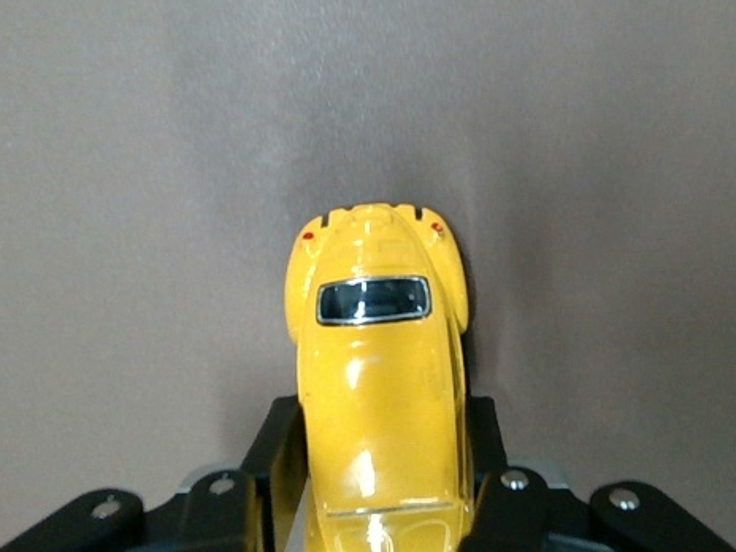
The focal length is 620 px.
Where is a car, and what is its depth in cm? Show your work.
Pixel: (375, 279)
Endpoints: (298, 394), (466, 390)
Size in pixels = sqrt((466 - 298)^2 + (394 - 390)^2) = 168 px
True size ≈ 3.9 cm
Depth = focal length * true size / size in pixels = 620 * 3.9 / 168 = 14.4 cm
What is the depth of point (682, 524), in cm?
10.1
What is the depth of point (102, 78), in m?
0.171
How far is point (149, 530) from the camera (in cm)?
10.9
